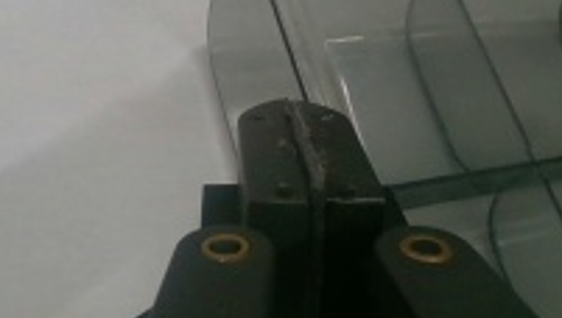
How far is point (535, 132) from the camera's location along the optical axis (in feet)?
0.586

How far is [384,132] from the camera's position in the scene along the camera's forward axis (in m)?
0.164

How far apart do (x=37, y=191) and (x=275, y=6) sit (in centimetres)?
6.9

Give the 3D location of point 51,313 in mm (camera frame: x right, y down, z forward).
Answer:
(-48, 32, 123)

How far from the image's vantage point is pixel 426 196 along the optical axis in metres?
0.157

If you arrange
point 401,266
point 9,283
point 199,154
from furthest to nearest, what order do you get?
point 199,154 > point 9,283 > point 401,266

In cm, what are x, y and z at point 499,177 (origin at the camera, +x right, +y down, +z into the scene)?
(5.8, 0.5, 16.9)

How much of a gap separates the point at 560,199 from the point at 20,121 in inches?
5.61

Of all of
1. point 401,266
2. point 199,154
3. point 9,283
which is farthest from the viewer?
point 199,154

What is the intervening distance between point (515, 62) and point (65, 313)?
0.476 ft

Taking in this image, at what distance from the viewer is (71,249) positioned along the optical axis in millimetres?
129

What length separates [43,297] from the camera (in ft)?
0.405

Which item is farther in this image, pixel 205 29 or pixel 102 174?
pixel 205 29

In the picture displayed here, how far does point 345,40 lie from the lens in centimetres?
17.5

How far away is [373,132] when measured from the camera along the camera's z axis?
16.3 cm

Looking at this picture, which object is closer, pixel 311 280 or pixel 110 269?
pixel 311 280

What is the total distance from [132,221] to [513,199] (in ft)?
0.330

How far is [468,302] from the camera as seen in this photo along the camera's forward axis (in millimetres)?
65

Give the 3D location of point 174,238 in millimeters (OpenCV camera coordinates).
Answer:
(-25, 18, 138)

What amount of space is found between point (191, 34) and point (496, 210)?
0.306 feet

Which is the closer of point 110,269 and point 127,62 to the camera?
point 110,269

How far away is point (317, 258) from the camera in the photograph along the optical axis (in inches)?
3.14
